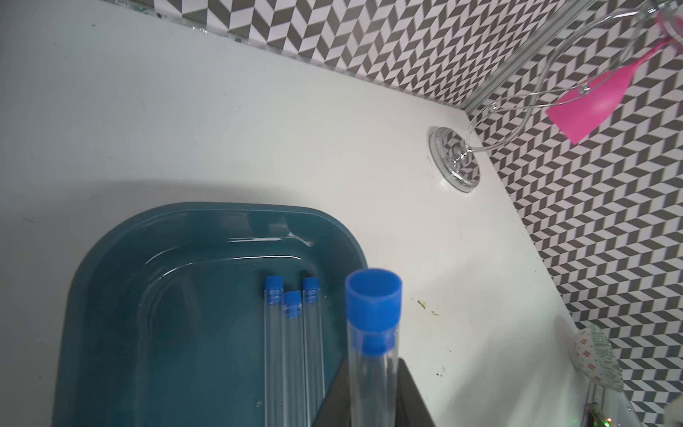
Is the blue cap at (x=292, y=297) on the left or right of the gripper as seen in the photo? -> Left.
How far into the scene is the blue cap at (x=292, y=297), counting from the camera, in cm? -> 22.0 cm.
